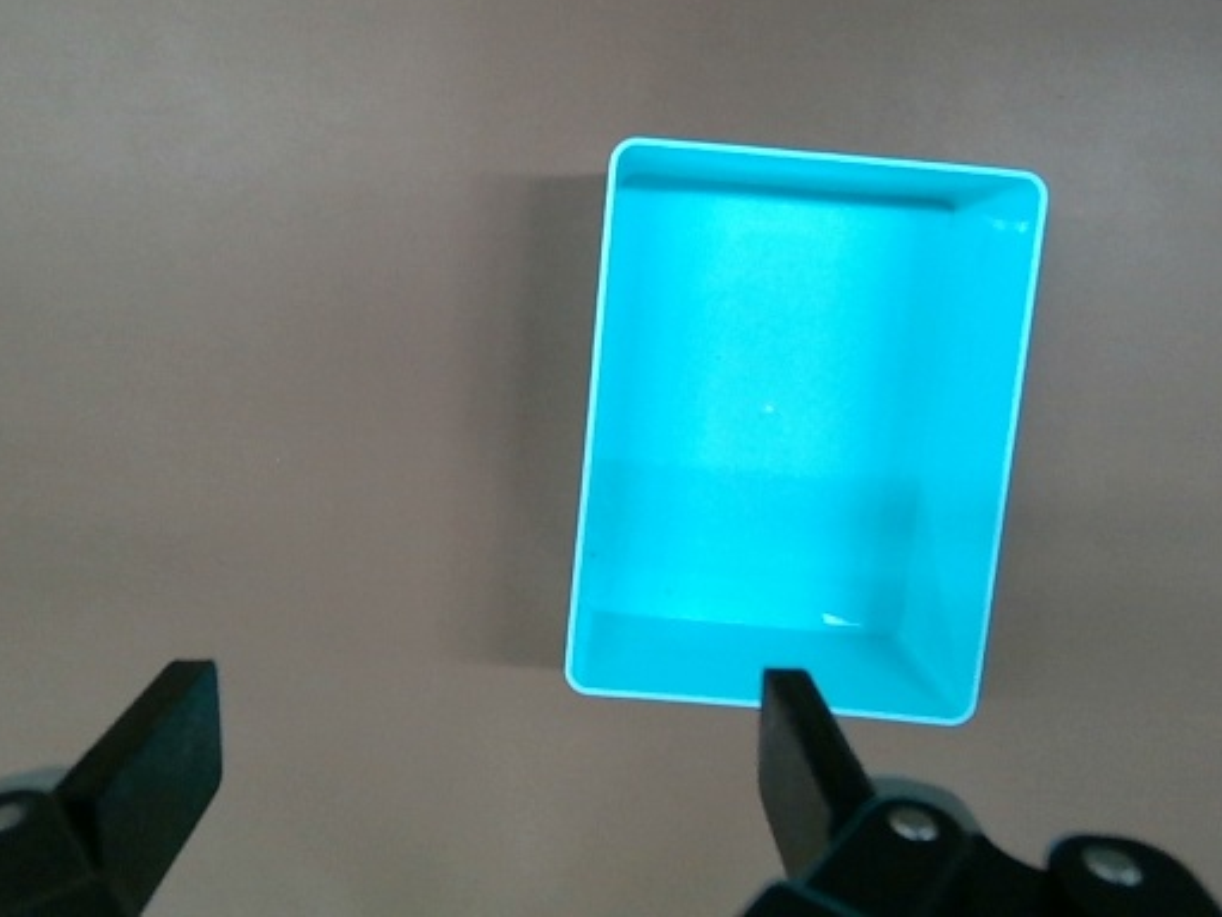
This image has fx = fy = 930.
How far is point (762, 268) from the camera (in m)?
0.613
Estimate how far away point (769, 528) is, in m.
0.629
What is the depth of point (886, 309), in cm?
61.4
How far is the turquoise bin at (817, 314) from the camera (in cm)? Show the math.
Real size ≈ 25.9 cm
Opposite edges: (590, 412), (1011, 450)
Size in pixels = √((1011 - 590)² + (450 - 412)²) = 423 px
Depth = focal length × real size / size in pixels = 930 × 25.9 / 423 = 56.9 cm
